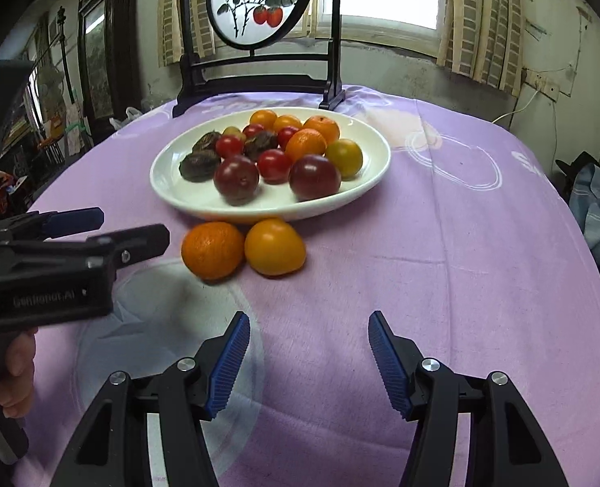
Camera-to-pixel (251, 91) range (centimetres)?
45 cm

Camera-to-pixel (165, 363) range (centimetres)?
13 cm

Camera-to-yellow-orange fruit @ (275, 246) range (centimetres)?
16 cm

Camera-to-pixel (461, 344) range (centimetres)?
13 cm

Camera-to-pixel (358, 325) range (centimetres)?
15 cm

Camera-to-pixel (281, 214) range (centimetres)?
17 cm

Report the depth value at pixel (352, 307). Measure in centimetres.
15 cm

What's the depth to pixel (242, 287) (centimetres)?
17 cm

